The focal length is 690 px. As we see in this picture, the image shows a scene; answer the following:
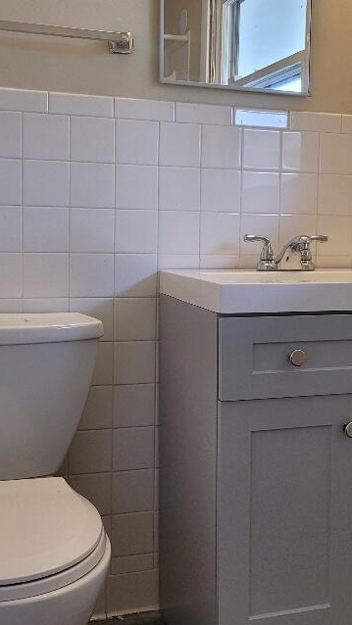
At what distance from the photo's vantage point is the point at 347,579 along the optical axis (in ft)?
4.89

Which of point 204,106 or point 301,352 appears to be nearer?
point 301,352

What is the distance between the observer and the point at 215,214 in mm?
1878

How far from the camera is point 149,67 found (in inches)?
70.2

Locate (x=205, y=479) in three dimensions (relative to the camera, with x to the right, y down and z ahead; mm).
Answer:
(63, 353, 1477)

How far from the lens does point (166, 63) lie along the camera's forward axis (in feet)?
5.85

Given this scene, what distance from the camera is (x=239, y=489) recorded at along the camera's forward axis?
4.58 ft

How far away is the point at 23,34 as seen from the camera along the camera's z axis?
5.50 feet

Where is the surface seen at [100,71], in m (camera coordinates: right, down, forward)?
(-0.19, -0.62, 1.75)

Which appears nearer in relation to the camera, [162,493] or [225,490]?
[225,490]

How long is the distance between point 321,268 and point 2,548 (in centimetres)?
120

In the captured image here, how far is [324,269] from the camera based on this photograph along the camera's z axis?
6.52ft

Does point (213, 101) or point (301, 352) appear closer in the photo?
point (301, 352)

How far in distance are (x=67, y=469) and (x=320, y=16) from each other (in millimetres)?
1429

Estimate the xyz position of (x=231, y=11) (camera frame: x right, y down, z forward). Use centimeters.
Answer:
(15, -81, 183)

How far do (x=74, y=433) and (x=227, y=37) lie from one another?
3.65 feet

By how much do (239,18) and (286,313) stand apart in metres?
0.92

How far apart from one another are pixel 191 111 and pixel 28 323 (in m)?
0.74

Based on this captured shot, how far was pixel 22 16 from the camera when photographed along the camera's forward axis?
1670 mm

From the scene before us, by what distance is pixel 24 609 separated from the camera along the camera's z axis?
110cm

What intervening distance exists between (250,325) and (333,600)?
0.63m
